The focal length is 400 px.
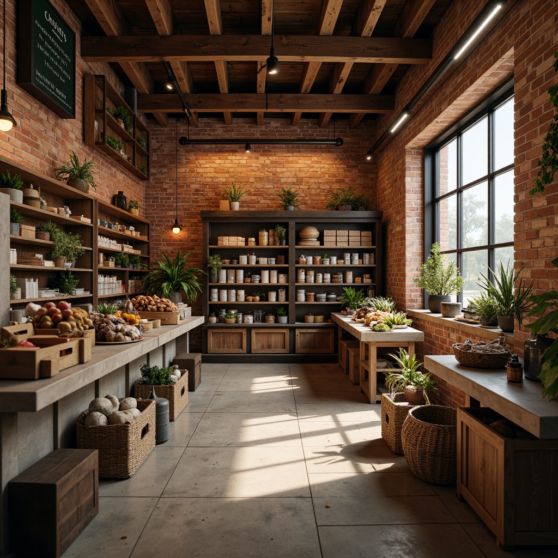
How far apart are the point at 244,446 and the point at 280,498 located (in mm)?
872

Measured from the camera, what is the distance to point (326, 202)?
757 cm

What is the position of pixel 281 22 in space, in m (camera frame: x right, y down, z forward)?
(0.04, -3.20, 5.00)

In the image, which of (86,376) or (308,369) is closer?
(86,376)

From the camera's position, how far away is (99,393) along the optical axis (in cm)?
324

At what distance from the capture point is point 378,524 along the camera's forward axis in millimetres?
2355

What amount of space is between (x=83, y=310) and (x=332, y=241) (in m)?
4.98

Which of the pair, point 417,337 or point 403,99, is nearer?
point 417,337

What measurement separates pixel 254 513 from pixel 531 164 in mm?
3116

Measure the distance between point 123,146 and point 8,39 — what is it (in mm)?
2919

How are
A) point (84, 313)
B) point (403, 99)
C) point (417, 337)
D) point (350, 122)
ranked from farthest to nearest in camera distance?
point (350, 122), point (403, 99), point (417, 337), point (84, 313)

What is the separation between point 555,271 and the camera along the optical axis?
2.70m

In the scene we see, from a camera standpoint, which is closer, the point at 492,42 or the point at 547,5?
the point at 547,5

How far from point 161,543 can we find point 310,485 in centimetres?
106

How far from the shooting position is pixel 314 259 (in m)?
7.21

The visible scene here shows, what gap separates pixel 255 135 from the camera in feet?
24.9

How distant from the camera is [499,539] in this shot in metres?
2.15

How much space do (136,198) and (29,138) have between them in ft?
10.4

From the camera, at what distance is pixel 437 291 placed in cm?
496

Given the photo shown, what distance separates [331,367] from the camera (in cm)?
662

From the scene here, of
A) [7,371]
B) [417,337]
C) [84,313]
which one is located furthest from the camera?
[417,337]

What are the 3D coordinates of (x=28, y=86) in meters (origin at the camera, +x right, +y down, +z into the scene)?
(-2.41, -1.85, 3.85)

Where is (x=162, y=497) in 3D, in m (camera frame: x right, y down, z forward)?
(-0.77, 1.44, 2.63)
